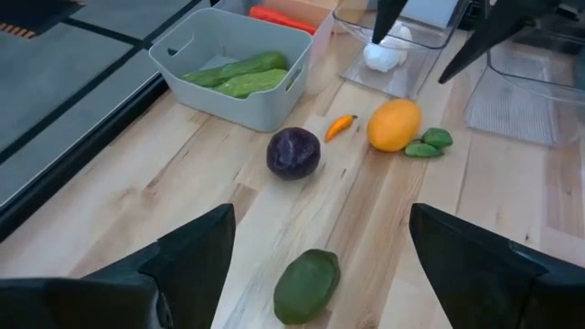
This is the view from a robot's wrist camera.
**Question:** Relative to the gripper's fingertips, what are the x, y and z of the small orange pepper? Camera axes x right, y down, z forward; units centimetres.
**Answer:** 5.7, -8.2, 30.0

